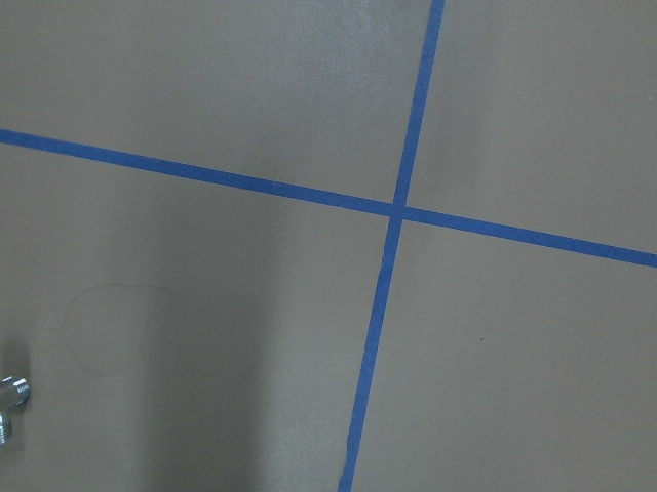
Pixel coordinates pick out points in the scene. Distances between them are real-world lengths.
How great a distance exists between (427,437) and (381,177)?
20.4cm

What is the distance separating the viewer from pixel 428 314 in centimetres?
36.6

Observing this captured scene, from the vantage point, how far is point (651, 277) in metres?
0.37

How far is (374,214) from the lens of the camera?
365 millimetres

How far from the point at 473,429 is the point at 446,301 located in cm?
10.2

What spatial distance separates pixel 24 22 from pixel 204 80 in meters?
0.14

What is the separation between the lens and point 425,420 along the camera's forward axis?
0.37m

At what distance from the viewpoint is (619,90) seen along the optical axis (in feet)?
1.21

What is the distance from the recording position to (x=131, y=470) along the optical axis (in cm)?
35.9

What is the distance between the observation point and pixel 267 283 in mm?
362

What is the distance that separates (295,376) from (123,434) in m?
0.14

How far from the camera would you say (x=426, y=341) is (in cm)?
36.6

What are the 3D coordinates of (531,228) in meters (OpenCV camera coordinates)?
(0.158, -0.013, 0.369)

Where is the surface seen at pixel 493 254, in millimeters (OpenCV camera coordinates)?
(128, 8, 368)

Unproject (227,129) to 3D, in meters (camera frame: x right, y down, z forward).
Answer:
(-0.077, -0.087, 0.360)

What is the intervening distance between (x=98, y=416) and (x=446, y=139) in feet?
1.11

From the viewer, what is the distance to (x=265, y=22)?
36.1 centimetres

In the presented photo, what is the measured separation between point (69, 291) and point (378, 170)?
0.825 feet
